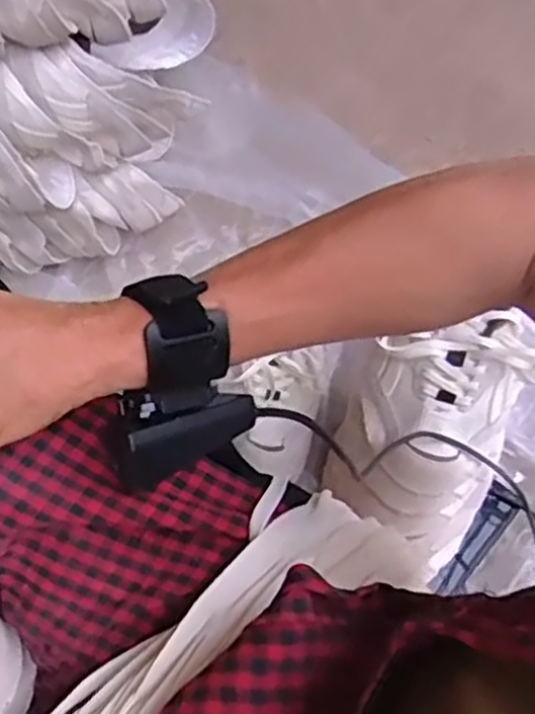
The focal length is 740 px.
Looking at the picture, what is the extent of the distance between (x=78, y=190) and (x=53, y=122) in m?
0.113

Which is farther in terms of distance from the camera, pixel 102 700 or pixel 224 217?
pixel 224 217

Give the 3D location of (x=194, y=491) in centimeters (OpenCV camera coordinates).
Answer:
(-3.6, 6.5, 35.2)

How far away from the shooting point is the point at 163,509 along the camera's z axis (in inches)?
13.26

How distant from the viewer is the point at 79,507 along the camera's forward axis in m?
0.325

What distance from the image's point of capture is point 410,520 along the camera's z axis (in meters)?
0.688

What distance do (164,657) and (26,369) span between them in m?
0.132

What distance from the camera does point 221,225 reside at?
0.910m

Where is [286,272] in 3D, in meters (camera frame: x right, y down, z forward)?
(0.007, -0.035, 0.317)

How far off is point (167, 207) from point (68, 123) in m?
0.166

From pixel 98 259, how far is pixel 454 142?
1.929 feet

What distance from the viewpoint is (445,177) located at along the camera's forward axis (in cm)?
34.2

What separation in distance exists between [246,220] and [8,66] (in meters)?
0.338

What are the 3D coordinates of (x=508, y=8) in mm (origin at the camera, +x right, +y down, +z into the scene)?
(356, -529, 1210)

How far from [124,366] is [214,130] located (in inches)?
27.53

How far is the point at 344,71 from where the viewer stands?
1175 millimetres

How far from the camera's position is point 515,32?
1179 mm

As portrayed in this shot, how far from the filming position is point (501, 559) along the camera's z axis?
30.65 inches

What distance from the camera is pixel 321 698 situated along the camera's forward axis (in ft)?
0.873
